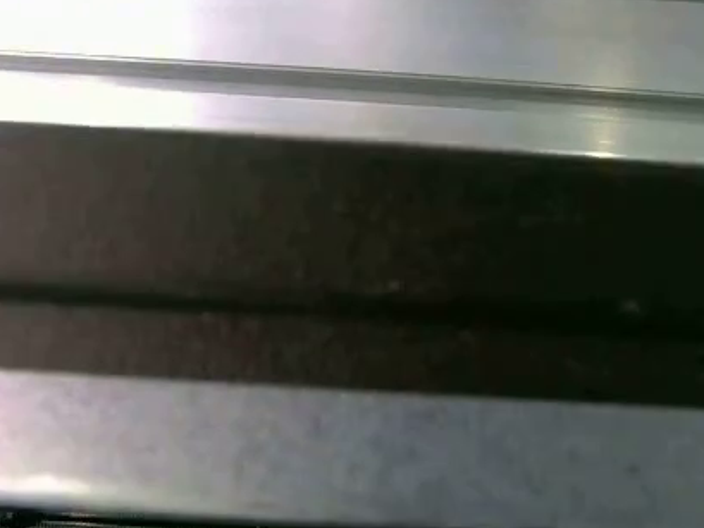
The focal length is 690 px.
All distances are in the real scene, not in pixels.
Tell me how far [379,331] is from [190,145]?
1.3cm

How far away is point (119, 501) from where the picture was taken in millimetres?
32

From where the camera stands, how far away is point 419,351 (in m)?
0.033

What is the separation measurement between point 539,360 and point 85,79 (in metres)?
0.218

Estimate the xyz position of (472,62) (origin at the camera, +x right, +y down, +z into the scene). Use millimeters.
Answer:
(38, -63, 220)

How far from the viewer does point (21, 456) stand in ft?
0.105

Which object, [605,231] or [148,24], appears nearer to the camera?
[605,231]

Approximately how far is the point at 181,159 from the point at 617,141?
21.1 centimetres

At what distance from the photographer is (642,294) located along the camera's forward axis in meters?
0.032

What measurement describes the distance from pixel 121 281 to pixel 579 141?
208 millimetres

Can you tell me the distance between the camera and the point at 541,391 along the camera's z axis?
0.106 ft

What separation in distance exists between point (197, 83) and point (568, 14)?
0.119 meters

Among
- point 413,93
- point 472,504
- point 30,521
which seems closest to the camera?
point 472,504

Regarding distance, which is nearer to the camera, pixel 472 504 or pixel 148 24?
pixel 472 504

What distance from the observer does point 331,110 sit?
0.220 meters

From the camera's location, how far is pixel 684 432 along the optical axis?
0.105 ft

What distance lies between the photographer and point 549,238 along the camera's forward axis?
0.107ft

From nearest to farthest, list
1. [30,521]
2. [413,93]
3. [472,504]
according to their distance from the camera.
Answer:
[472,504]
[30,521]
[413,93]

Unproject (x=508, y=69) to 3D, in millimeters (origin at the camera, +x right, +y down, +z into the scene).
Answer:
(49, -61, 220)

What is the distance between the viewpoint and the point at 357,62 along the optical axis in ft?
0.723

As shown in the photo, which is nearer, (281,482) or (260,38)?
(281,482)

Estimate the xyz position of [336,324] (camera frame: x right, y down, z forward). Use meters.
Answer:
(-0.001, 0.003, 0.033)

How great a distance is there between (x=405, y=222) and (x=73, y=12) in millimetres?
222
